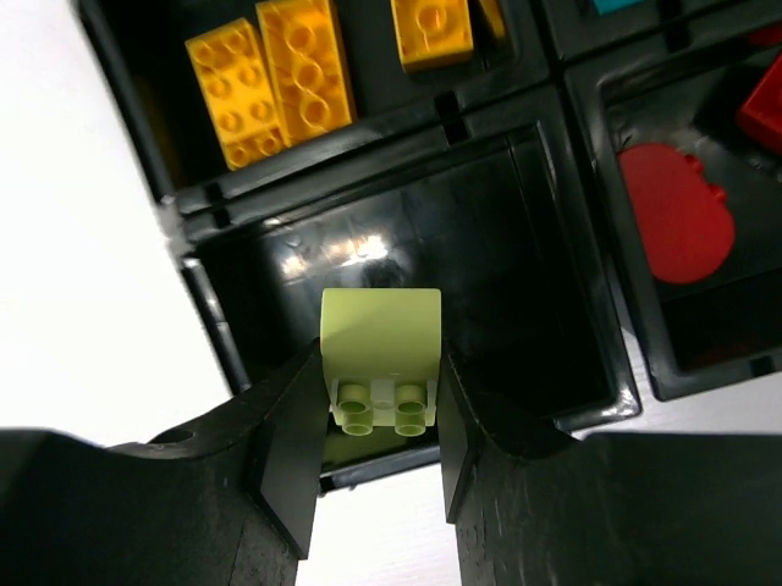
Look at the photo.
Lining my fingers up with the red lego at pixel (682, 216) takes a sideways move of 5 in to the right.
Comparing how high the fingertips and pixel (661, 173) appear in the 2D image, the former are lower.
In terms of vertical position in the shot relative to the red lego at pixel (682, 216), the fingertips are further down.
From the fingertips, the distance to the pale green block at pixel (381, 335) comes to 1 in.
